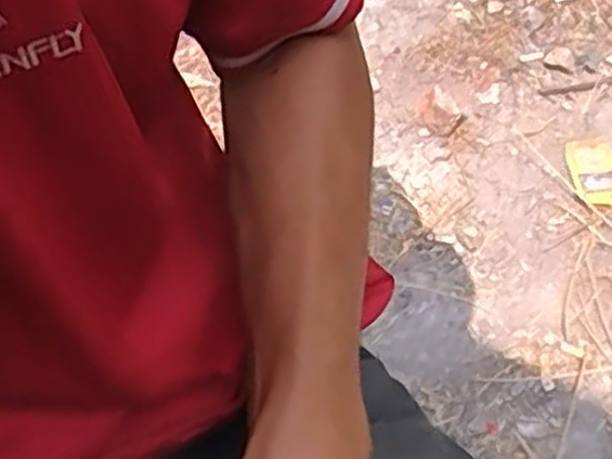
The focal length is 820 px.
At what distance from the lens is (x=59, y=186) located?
0.324 m

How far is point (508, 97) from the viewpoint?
105.5 centimetres

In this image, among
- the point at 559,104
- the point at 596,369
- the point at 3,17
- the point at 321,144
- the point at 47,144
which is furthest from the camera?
the point at 559,104

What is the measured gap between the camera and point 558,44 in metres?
1.090

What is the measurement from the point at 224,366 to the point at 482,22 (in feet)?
2.767

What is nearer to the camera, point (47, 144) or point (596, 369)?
point (47, 144)

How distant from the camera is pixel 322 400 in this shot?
327 millimetres

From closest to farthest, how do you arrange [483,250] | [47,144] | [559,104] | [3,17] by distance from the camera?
[3,17] → [47,144] → [483,250] → [559,104]

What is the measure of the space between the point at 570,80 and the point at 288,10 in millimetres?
791

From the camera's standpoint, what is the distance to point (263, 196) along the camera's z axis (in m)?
0.384

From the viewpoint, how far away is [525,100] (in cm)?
105.4

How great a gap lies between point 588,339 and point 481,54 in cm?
43.1

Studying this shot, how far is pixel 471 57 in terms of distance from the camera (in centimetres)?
109.5

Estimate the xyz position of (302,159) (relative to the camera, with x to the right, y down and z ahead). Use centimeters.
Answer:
(-0.1, -3.2, 37.8)

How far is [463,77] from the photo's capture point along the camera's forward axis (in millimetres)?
1083

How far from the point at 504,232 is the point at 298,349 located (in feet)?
2.169

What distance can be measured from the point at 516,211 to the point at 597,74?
254 millimetres

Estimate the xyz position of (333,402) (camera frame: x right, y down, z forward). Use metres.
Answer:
(0.011, 0.068, 0.330)

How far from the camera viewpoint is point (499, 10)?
1134 mm

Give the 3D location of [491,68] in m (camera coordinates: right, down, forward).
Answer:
(0.247, -0.215, 1.079)

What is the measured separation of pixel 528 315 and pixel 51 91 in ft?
2.251

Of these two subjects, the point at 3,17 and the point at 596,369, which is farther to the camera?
the point at 596,369

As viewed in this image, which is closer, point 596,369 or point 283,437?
point 283,437
